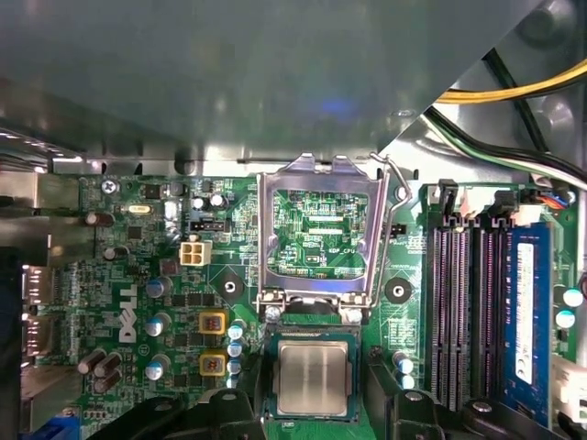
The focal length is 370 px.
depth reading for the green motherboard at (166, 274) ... 0.160 m
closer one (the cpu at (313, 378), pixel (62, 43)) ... Pixel (62, 43)
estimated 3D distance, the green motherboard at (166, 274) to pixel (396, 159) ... 0.118 m
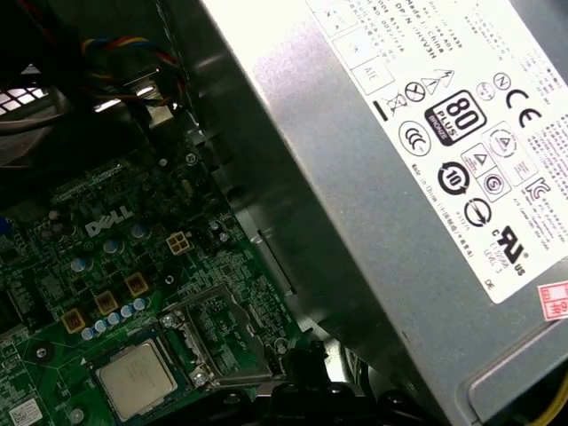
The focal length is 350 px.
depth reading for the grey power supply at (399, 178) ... 0.069 m
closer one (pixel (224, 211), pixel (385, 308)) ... Pixel (385, 308)
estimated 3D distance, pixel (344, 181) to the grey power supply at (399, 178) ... 0.011 m
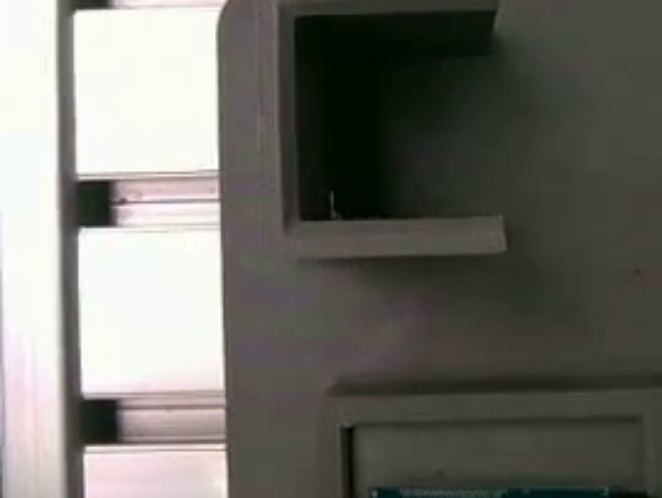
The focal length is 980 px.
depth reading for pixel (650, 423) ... 0.156 m
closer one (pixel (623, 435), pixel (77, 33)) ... Pixel (623, 435)
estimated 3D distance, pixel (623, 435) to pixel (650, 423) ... 0.005 m
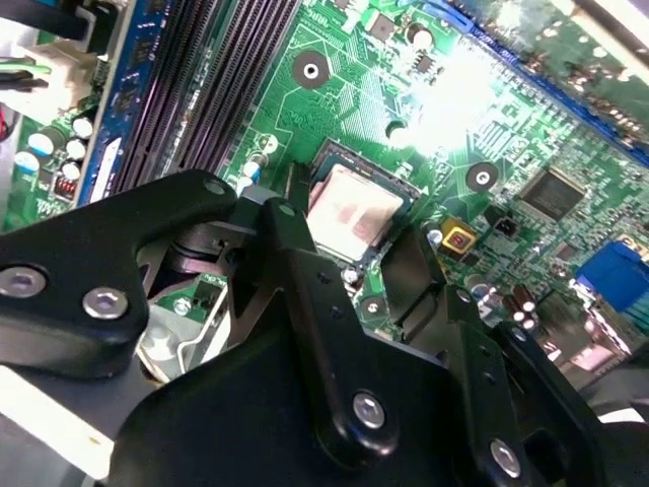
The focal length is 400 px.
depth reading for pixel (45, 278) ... 0.064 m
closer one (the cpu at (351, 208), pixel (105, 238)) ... Pixel (105, 238)
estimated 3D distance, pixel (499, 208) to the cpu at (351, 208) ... 0.060 m
